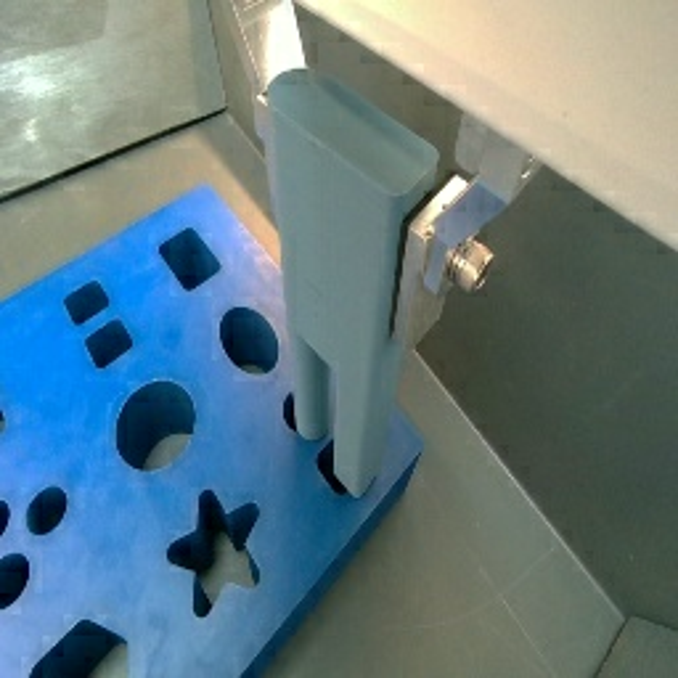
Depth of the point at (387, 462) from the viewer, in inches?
~9 in
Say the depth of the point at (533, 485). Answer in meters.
~0.28 m
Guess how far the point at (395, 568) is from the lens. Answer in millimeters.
~253 mm
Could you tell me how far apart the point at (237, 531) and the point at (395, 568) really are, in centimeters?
~10 cm
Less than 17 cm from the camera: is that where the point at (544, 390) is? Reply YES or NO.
NO
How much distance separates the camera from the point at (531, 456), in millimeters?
~275 mm
